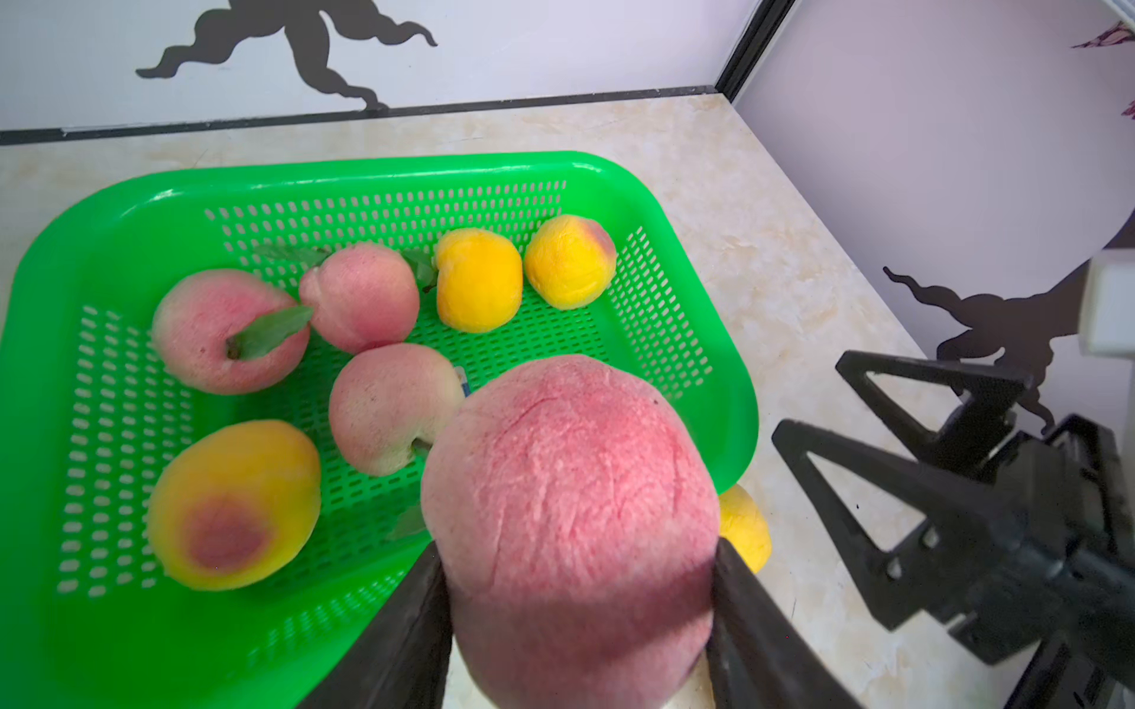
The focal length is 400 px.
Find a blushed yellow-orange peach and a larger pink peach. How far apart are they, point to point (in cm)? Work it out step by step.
Blushed yellow-orange peach: pixel (234, 500), depth ~ 18.2 cm
Larger pink peach: pixel (569, 500), depth ~ 7.3 cm
Difference across the image ~ 16.0 cm
Depth difference = 18.2 - 7.3 = 10.9 cm
Straight-line distance = sqrt(difference across the image**2 + depth difference**2) = sqrt(16.0**2 + 10.9**2) = 19.4 cm
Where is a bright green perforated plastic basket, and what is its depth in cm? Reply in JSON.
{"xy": [112, 636], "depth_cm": 16.0}
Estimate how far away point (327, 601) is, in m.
0.223
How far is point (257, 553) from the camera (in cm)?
18.8
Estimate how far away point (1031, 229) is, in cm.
44.7
